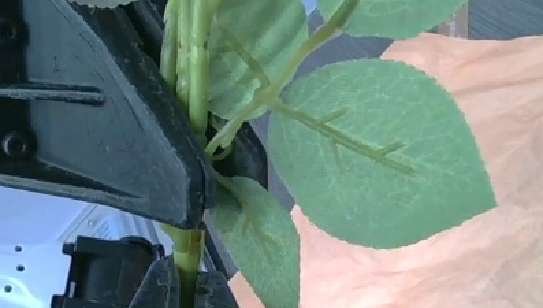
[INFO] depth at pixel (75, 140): 0.135 m
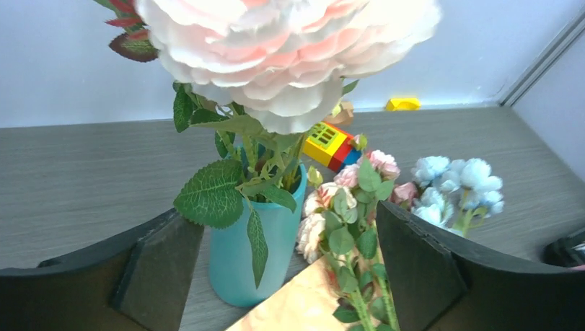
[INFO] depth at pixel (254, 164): 0.194 m
